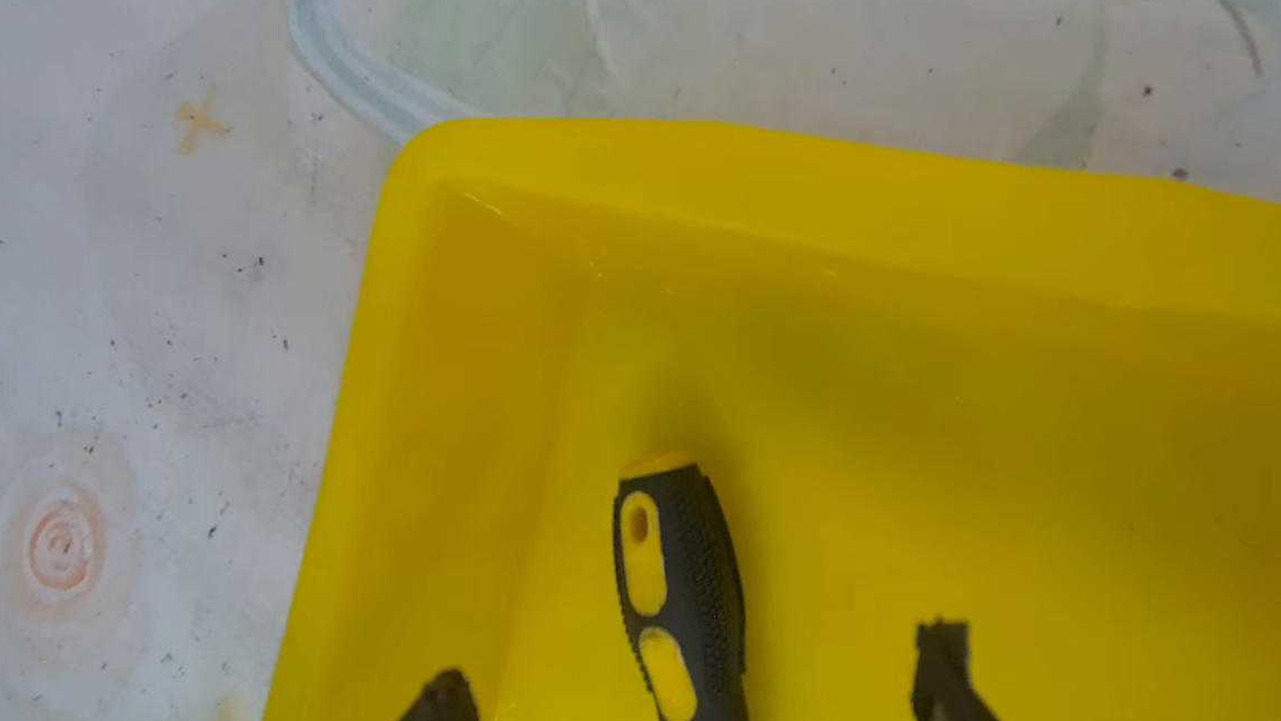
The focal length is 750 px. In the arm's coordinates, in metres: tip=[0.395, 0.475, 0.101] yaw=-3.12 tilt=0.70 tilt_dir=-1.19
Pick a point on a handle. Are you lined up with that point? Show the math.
Handle: pixel (687, 653)
Where the gripper would land, going straight down: (789, 578)
Error right in the picture ≈ -0.016 m
Error up in the picture ≈ -0.010 m
Picture right, in the arm's axes = (cos(yaw), sin(yaw)) = (cos(-3.12), sin(-3.12)) = (-1.000, -0.022)
Picture up, in the arm's axes = (-sin(yaw), cos(yaw)) = (0.022, -1.000)
Move = error right · picture right + error up · picture up = -0.016 · (-1.000, -0.022) + (-0.010) · (0.022, -1.000) = (0.016, 0.010) m
Goal = tip + move = (0.395, 0.475) + (0.016, 0.010) = (0.411, 0.485) m
Length of the move = √(0.016² + 0.010²) = 0.019 m
Lined up (within 0.02 m)? 0.019 < 0.02, so yes
